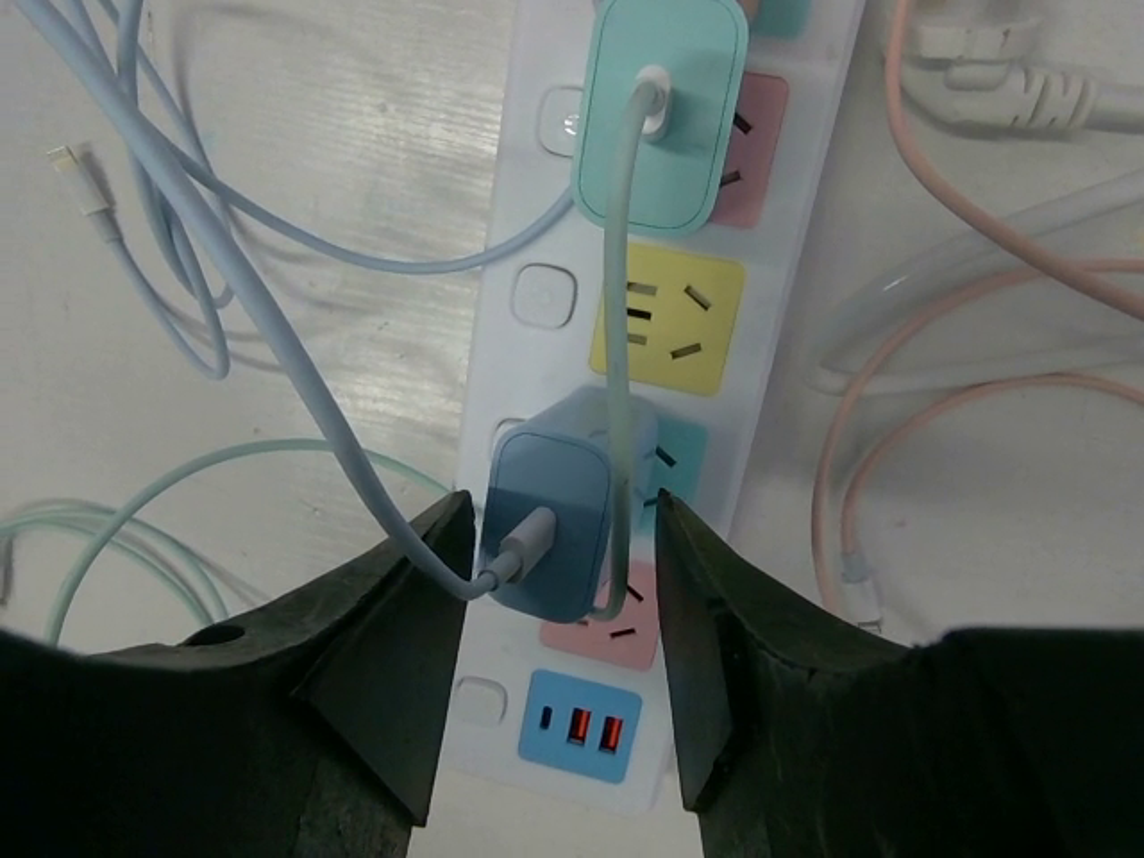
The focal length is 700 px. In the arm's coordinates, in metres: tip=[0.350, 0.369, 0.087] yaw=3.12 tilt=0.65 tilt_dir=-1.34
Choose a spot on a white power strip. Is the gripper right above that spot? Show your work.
White power strip: at (538, 308)
Where the gripper would land: (561, 512)
Gap right in the image ≈ -0.015 m
Gap up in the image ≈ 0.039 m
Image right, in the arm's axes = (cos(yaw), sin(yaw)) = (cos(3.12), sin(3.12)) = (-1.000, 0.022)
Image up, in the arm's axes = (-sin(yaw), cos(yaw)) = (-0.022, -1.000)
Move = gap right × image right + gap up × image up = -0.015 × (-1.000, 0.022) + 0.039 × (-0.022, -1.000) = (0.014, -0.039) m
New position = tip + move = (0.350, 0.369) + (0.014, -0.039) = (0.364, 0.330) m
Distance to move = √(0.014² + (-0.039)²) = 0.041 m
Lined up (within 0.02 m)? 0.041 ≥ 0.02, so no
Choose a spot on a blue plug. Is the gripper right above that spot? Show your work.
Blue plug: at (549, 460)
Where the gripper would land: (561, 512)
Gap right in the image ≈ -0.001 m
Gap up in the image ≈ 0.013 m
Image right, in the arm's axes = (cos(yaw), sin(yaw)) = (cos(3.12), sin(3.12)) = (-1.000, 0.022)
Image up, in the arm's axes = (-sin(yaw), cos(yaw)) = (-0.022, -1.000)
Move = gap right × image right + gap up × image up = -0.001 × (-1.000, 0.022) + 0.013 × (-0.022, -1.000) = (0.001, -0.013) m
New position = tip + move = (0.350, 0.369) + (0.001, -0.013) = (0.351, 0.356) m
Distance to move = √(0.001² + (-0.013)²) = 0.013 m
Lined up (within 0.02 m)? 0.013 < 0.02, so yes
